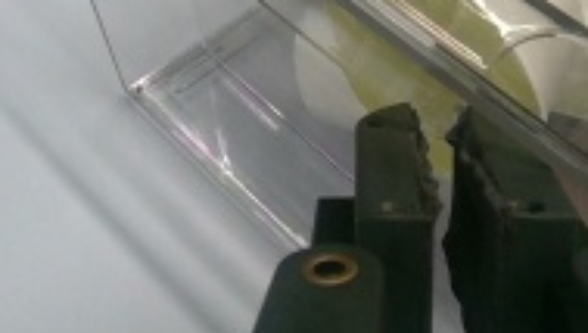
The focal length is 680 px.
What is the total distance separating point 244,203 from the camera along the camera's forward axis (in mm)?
195

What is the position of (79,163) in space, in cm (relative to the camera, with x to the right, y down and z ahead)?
(-6.1, -0.1, 20.4)

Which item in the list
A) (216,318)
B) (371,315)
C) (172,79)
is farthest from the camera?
(172,79)

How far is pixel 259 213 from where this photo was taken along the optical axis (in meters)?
0.19

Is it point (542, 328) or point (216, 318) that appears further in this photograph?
point (216, 318)

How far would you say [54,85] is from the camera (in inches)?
8.63

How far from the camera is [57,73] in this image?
0.22 meters

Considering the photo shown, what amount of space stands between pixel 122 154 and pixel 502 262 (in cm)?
15.0

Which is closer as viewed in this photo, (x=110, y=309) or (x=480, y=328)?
(x=480, y=328)

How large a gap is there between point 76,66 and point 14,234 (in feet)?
0.19

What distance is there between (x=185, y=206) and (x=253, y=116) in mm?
34

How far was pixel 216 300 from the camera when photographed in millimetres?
182

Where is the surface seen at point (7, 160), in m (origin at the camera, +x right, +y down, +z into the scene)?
(-0.081, -0.002, 0.206)

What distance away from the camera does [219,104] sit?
8.31 inches

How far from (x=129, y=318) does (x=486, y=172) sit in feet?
0.41

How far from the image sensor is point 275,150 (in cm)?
20.2

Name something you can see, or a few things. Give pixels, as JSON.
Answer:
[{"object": "clear plastic box", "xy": [185, 60]}]

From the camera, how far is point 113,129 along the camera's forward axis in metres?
0.21
